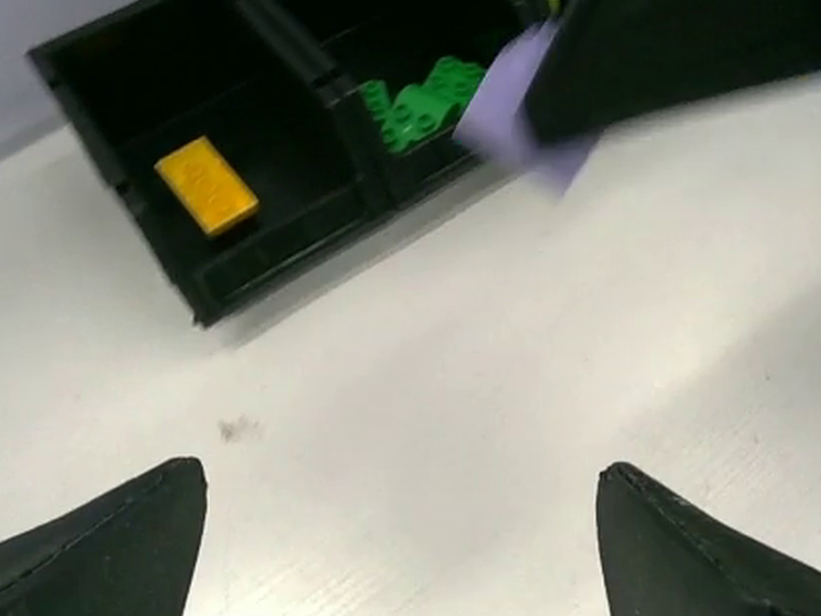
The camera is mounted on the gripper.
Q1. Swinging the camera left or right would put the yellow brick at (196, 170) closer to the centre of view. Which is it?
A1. left

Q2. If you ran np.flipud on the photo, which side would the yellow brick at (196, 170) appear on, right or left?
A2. left

